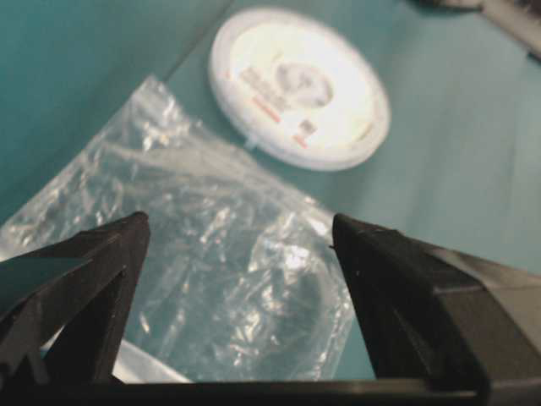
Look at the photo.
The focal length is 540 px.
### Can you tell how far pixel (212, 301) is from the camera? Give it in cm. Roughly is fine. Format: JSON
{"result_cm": 36}

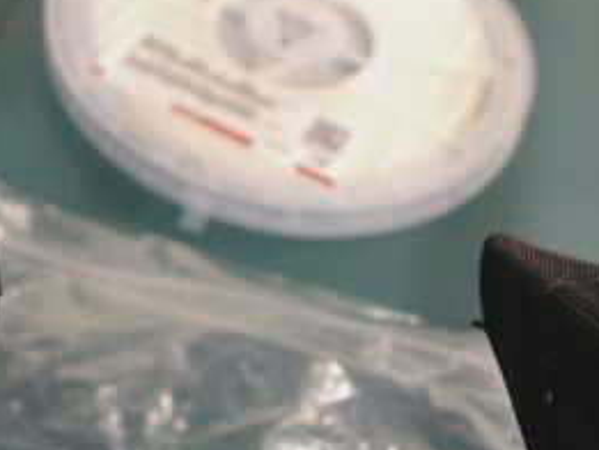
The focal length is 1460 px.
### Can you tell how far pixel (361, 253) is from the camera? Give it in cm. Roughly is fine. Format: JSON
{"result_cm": 48}

